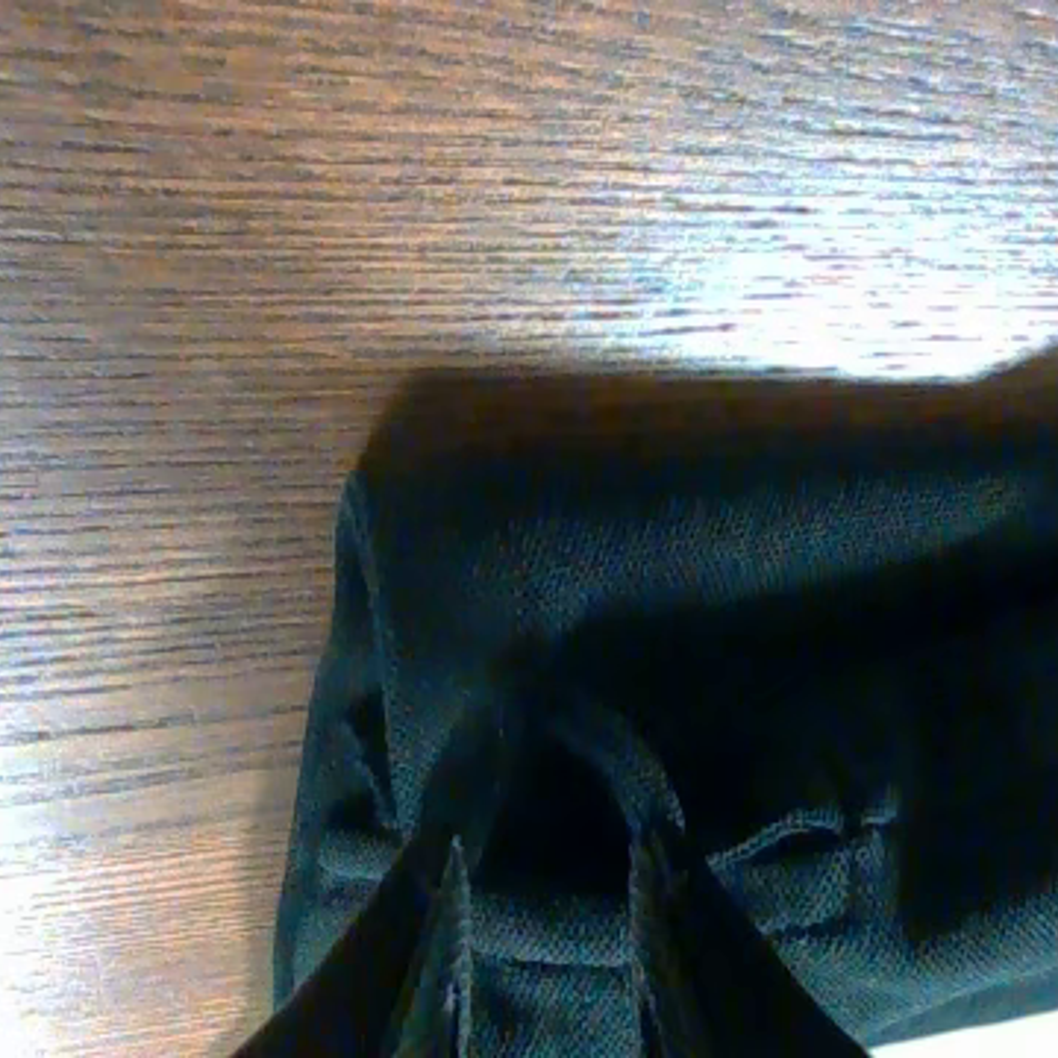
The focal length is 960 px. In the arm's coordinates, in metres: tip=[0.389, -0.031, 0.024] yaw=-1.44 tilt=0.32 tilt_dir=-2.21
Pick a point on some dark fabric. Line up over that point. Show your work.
Dark fabric: at (1047, 686)
Spot straight below the gripper: (507, 697)
Error right in the picture ≈ 0.078 m
Error up in the picture ≈ -0.015 m
Picture right, in the arm's axes = (cos(yaw), sin(yaw)) = (cos(-1.44), sin(-1.44)) = (0.130, -0.991)
Picture up, in the arm's axes = (-sin(yaw), cos(yaw)) = (0.991, 0.130)
Move = error right · picture right + error up · picture up = 0.078 · (0.130, -0.991) + (-0.015) · (0.991, 0.130) = (-0.005, -0.079) m
New position = tip + move = (0.389, -0.031) + (-0.005, -0.079) = (0.384, -0.110) m
Distance to move = √((-0.005)² + (-0.079)²) = 0.079 m
Lined up before moving (within 0.02 m)? 0.079 ≥ 0.02, so no
